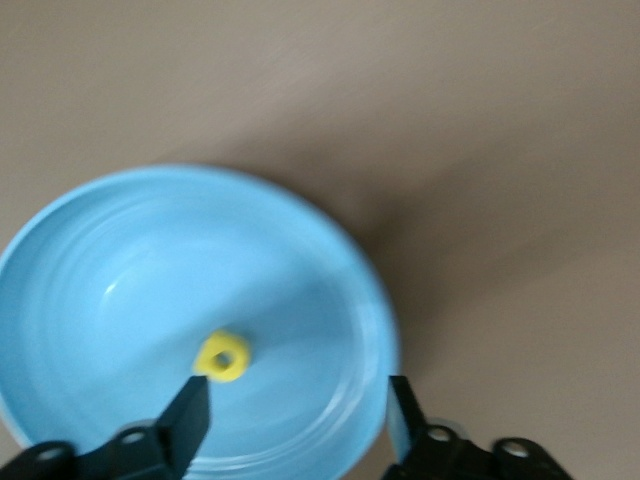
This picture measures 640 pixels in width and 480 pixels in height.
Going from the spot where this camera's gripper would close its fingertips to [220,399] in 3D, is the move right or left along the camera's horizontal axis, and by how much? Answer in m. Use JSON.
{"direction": "left", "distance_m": 0.046}

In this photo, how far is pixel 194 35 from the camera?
167 millimetres

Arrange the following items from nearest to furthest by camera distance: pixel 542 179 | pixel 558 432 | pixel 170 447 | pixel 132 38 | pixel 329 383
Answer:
pixel 170 447, pixel 132 38, pixel 542 179, pixel 329 383, pixel 558 432

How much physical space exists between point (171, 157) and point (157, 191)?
1.9cm

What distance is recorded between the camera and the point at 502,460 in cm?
9.7

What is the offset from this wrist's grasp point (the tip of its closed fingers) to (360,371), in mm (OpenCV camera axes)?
(30, 4, 37)

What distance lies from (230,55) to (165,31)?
29 millimetres

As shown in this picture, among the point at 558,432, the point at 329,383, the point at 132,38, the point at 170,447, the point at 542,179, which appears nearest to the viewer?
the point at 170,447

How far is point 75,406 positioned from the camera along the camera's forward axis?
0.205 metres

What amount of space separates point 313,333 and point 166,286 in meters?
0.078

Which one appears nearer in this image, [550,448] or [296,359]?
[296,359]

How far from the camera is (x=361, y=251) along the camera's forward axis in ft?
0.643

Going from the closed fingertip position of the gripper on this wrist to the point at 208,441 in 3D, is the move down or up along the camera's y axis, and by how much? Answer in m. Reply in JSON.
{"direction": "down", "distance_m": 0.050}

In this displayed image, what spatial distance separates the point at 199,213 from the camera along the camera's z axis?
182mm

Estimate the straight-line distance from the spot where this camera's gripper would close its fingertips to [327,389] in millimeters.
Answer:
50

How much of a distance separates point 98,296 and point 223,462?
0.385 ft

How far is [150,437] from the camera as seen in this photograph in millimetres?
109

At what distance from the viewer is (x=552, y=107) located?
0.588 ft

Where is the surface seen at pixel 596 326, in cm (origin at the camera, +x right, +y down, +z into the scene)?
(15.1, 4.5, 21.2)

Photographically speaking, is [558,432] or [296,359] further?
[558,432]

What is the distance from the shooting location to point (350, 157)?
184 mm

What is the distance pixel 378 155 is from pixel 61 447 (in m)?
0.158

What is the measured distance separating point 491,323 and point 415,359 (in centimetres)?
4.6

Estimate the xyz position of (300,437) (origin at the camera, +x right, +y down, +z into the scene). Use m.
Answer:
(-0.013, 0.108, 0.216)

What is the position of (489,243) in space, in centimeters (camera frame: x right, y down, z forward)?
(8.5, 0.0, 19.7)

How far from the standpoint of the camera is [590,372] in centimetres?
22.1
